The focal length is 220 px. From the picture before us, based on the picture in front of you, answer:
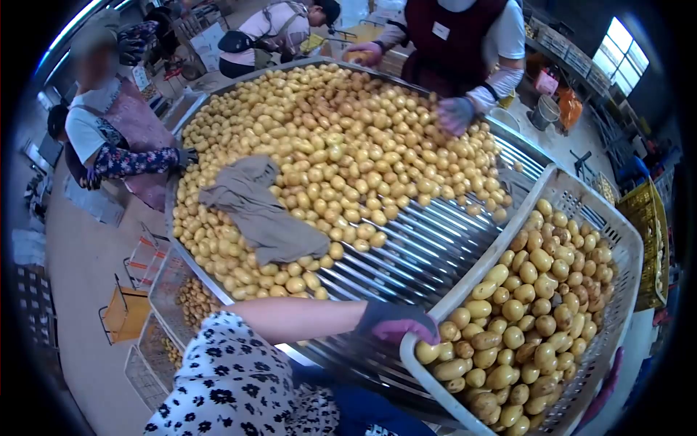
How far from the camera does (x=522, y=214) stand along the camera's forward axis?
12.01 inches

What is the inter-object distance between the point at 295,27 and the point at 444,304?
1.465m

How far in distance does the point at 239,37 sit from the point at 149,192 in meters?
0.995

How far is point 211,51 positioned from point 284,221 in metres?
3.313

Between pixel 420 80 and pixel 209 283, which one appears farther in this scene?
pixel 420 80

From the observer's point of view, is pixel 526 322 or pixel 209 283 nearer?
pixel 526 322

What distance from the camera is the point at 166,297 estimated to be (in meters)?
0.806

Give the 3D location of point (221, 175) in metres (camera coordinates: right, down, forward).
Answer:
(-0.378, -0.109, 0.587)

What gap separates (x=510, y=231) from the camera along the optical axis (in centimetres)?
30.3

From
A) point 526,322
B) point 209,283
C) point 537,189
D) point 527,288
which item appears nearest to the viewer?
point 526,322

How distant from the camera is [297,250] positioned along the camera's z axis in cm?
50.1

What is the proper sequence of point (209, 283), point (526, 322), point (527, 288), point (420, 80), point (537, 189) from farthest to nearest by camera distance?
point (420, 80), point (209, 283), point (537, 189), point (527, 288), point (526, 322)

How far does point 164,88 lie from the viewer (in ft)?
5.522

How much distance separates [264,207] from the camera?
0.520 metres

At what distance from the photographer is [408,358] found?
237 millimetres

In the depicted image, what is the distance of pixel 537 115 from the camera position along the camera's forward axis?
6.149 feet

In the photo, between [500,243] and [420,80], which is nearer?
[500,243]

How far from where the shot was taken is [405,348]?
0.251 m

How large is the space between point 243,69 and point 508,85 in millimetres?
1318

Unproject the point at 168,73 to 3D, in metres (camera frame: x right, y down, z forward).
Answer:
(-2.172, -1.667, 1.614)

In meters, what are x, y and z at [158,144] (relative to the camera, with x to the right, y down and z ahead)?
(-0.734, -0.263, 0.600)

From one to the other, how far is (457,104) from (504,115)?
1.398m

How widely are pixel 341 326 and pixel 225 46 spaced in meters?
1.515
